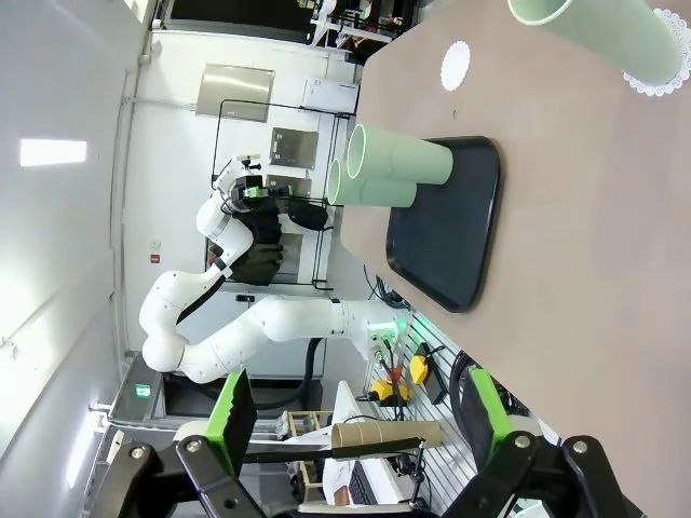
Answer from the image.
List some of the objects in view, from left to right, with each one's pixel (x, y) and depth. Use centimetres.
- green exit sign: [143, 391], 436.2 cm
- metal clothes rack: [319, 284], 467.9 cm
- light green cup: [342, 189], 68.4 cm
- cardboard tube: [371, 432], 79.2 cm
- light green cup: [373, 153], 55.9 cm
- laptop: [385, 486], 95.1 cm
- black tray: [441, 244], 64.2 cm
- white paper doily: [456, 63], 60.3 cm

